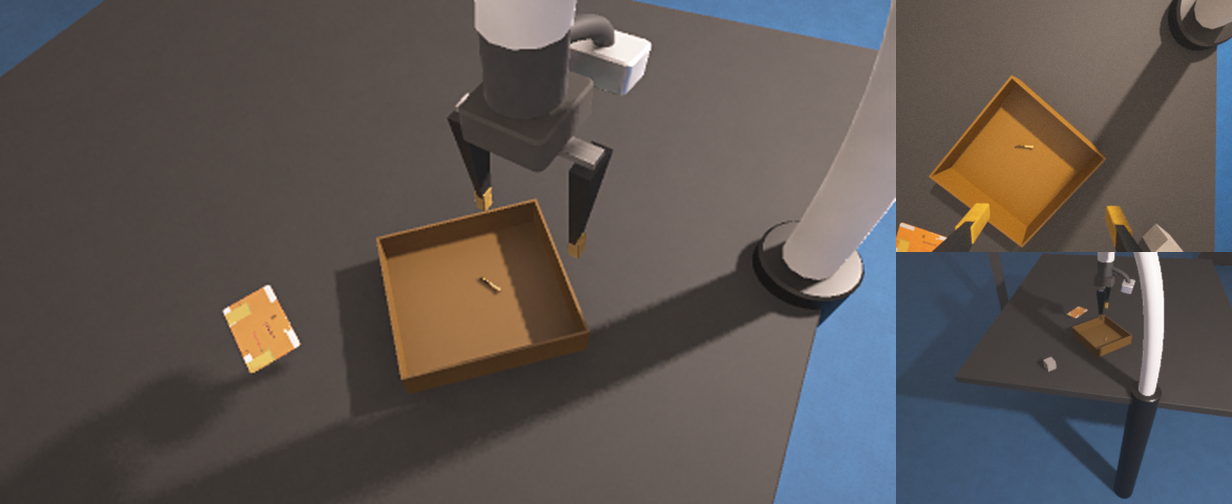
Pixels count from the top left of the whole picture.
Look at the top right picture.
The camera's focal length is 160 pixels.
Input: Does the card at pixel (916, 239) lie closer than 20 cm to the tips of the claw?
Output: No
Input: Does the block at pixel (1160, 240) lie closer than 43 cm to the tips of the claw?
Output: Yes
